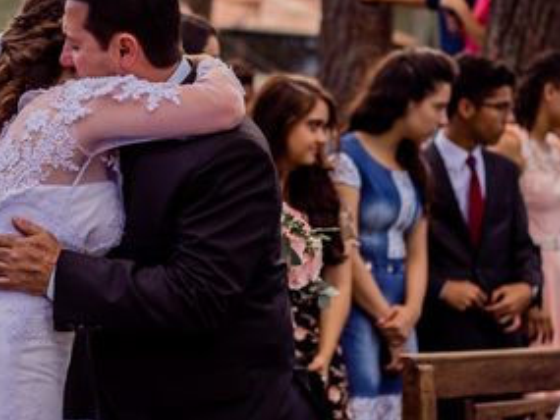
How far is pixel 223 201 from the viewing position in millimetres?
4167

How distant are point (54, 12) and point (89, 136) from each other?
26.0 inches

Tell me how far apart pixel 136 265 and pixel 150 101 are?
1.26ft

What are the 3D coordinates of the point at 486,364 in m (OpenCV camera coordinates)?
(0.62, 0.47, 5.58)

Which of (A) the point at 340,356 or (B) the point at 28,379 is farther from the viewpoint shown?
(A) the point at 340,356

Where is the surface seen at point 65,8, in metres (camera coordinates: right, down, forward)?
(-0.51, -0.48, 4.30)

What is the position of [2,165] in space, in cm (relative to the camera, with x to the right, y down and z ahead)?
(-68, -11, 443)

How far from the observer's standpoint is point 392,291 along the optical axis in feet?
24.0

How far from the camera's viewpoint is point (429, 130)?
23.8 ft

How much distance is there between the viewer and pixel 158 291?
13.4ft

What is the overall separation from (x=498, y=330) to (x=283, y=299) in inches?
134

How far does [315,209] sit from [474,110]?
48.6 inches

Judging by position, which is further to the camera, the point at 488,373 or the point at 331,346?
the point at 331,346

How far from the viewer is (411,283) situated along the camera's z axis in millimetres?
7332

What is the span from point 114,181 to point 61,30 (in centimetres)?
59

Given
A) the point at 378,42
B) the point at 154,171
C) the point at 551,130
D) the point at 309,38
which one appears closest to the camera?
the point at 154,171

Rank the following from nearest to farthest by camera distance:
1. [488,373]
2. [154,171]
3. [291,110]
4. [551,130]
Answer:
1. [154,171]
2. [488,373]
3. [291,110]
4. [551,130]

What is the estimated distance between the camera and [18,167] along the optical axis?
4370 millimetres

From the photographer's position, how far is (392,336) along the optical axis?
723cm

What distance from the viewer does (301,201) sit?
6698mm

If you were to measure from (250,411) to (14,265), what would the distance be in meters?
0.66

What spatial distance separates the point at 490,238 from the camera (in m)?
7.68

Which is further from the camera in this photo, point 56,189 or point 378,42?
point 378,42
